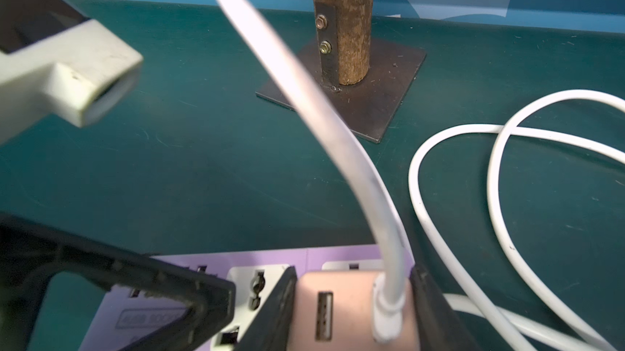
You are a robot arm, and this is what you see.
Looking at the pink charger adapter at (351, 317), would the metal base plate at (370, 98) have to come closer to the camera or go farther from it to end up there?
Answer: Closer.
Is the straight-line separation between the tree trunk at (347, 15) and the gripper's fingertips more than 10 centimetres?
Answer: Yes.
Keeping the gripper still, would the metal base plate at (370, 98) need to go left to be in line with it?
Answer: Yes.
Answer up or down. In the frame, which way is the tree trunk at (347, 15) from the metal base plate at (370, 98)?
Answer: Up.
